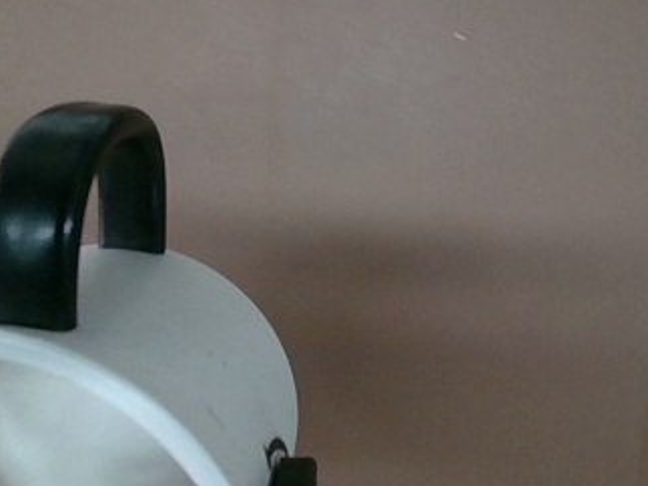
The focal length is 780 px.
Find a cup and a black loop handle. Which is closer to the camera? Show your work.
Cup: at (69, 400), depth ≈ 19.6 cm
Black loop handle: at (69, 145), depth ≈ 13.5 cm
Depths: 13.5 < 19.6
Closer: black loop handle
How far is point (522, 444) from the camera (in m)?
0.46
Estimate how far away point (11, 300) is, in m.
0.13
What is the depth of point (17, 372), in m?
0.19
